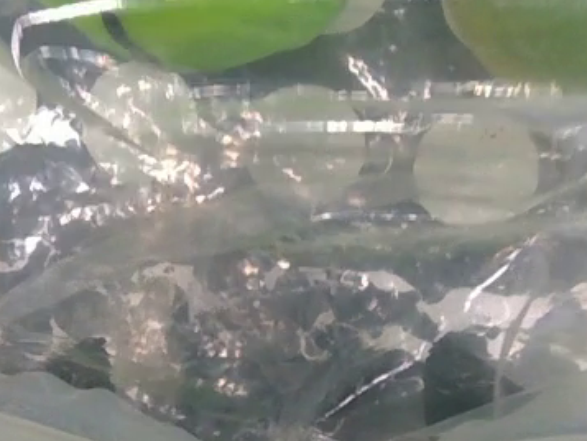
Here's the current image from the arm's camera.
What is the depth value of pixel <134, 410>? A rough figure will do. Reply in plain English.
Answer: Close to 18 cm.
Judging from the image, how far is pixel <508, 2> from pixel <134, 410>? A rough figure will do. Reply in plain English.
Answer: I get 13 cm.
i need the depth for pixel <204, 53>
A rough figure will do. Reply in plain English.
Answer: Roughly 17 cm.
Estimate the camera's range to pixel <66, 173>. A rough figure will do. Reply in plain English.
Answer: Estimated at 18 cm.
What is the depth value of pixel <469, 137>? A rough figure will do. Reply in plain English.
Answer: Pixel <469, 137> sits about 17 cm away.
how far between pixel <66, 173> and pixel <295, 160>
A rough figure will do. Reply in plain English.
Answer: Close to 6 cm.
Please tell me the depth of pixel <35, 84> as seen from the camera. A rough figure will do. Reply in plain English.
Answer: Somewhere near 18 cm.
